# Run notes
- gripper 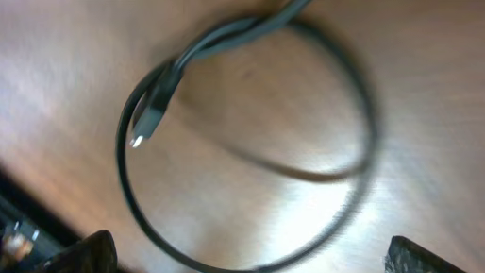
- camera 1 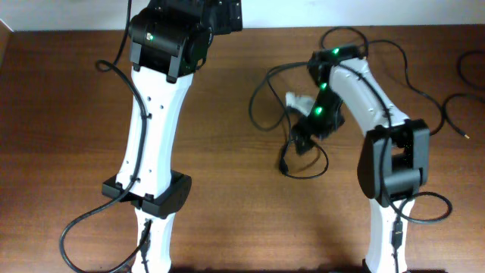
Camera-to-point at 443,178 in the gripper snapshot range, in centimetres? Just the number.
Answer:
14.2
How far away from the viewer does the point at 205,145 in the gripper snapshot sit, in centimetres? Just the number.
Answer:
19.8
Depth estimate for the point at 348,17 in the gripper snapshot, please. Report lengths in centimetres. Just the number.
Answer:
12.4
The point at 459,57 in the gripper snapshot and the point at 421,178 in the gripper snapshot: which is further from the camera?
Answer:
point at 421,178 in the gripper snapshot
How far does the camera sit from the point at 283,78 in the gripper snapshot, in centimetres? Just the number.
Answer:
15.1
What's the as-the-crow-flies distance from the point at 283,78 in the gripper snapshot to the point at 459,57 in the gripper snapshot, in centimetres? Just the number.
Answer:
7.4
